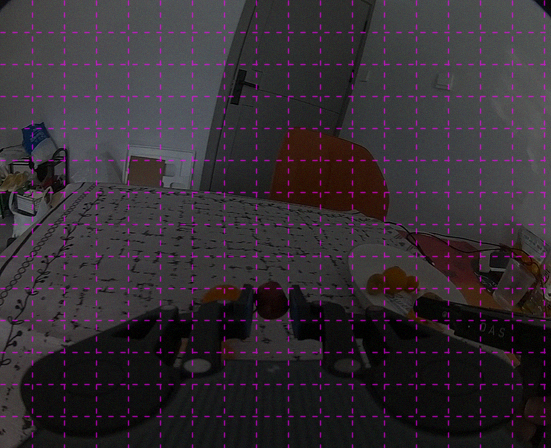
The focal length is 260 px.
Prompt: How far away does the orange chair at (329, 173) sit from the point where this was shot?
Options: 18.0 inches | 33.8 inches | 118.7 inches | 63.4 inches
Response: 33.8 inches

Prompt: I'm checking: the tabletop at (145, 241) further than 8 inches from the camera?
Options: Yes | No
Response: Yes

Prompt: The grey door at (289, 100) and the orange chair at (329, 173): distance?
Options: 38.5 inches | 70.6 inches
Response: 38.5 inches

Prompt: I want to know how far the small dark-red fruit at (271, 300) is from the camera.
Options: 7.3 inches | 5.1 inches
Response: 5.1 inches

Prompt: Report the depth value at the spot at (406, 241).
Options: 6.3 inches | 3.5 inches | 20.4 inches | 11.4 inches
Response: 20.4 inches

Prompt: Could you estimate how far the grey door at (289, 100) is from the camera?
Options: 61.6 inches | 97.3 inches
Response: 61.6 inches

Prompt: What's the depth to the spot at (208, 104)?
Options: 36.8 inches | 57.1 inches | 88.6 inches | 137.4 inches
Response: 57.1 inches

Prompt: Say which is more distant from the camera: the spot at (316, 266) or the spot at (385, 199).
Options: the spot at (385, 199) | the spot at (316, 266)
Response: the spot at (385, 199)

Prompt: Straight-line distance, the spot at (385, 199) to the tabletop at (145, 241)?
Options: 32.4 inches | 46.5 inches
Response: 32.4 inches

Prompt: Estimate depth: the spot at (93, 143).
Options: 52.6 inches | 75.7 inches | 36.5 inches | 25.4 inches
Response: 52.6 inches

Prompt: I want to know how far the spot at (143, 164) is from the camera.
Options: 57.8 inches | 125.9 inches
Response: 57.8 inches

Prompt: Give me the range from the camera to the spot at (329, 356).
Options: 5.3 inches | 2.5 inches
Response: 2.5 inches

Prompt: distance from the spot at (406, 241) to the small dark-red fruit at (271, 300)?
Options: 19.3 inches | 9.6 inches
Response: 19.3 inches

